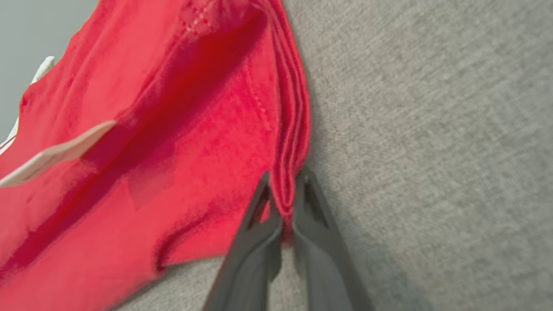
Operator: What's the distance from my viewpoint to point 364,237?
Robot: approximately 8.4 cm
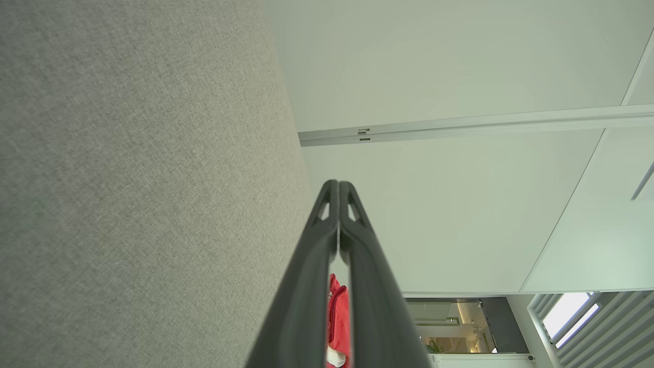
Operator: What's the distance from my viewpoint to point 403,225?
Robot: approximately 103.4 cm
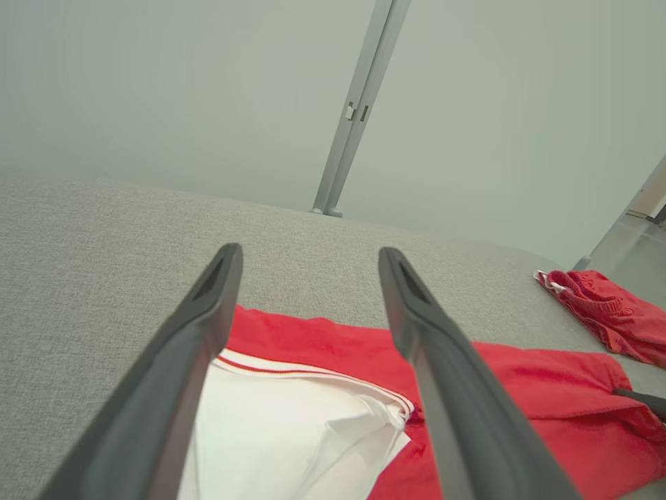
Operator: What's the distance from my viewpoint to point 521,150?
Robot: approximately 89.3 cm
